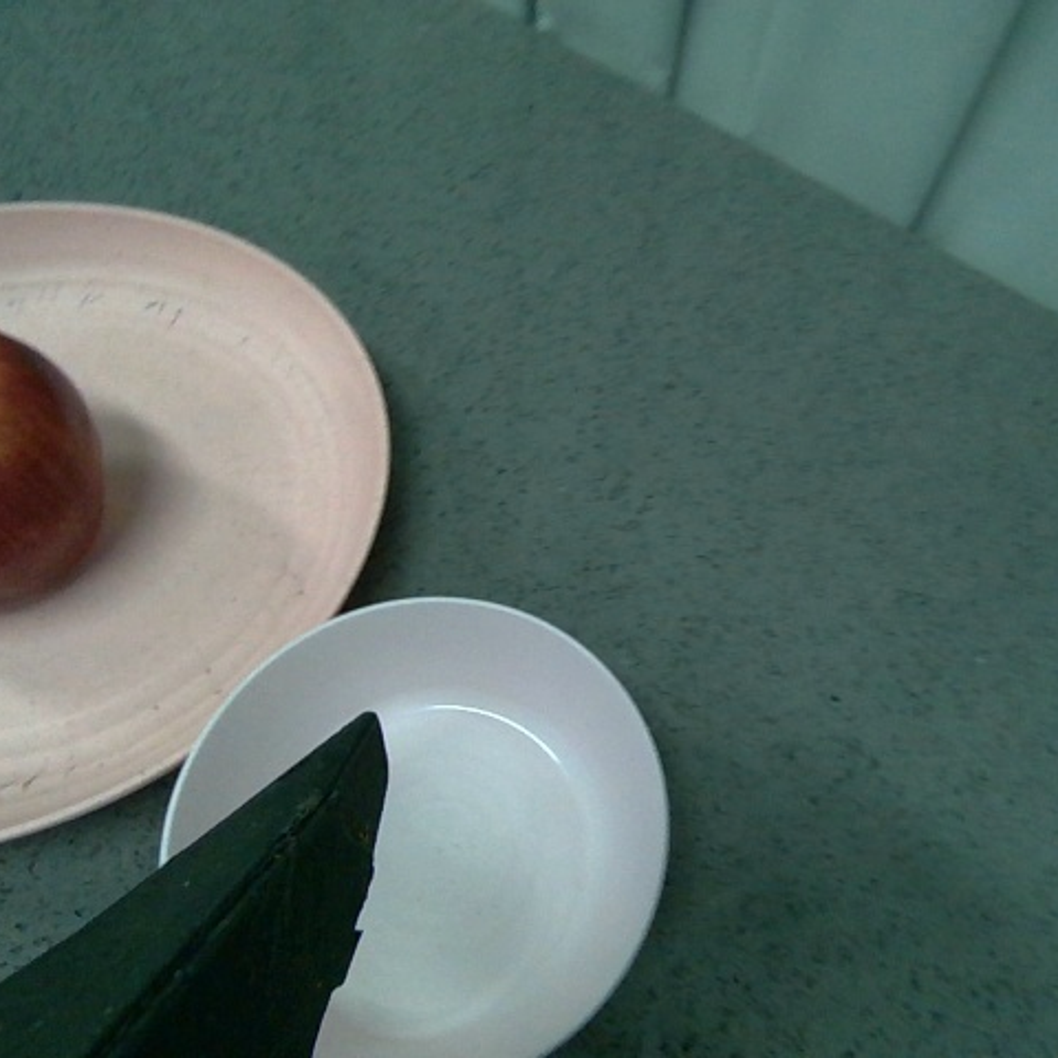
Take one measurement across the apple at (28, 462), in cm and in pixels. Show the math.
True size ≈ 7.3 cm
Endpoints: (28, 347), (28, 596)
Size in pixels = 596 − 347 = 249 px
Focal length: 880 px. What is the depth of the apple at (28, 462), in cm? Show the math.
Distance from the camera = focal length × true size / size in pixels = 880 × 7.3 / 249 = 25.8 cm
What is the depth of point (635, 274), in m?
0.393
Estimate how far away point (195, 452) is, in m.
0.310
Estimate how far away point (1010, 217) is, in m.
0.417
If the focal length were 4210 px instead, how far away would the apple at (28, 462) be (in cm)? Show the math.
Distance from the camera = focal length × true size / size in pixels = 4210 × 7.3 / 249 = 123.4 cm
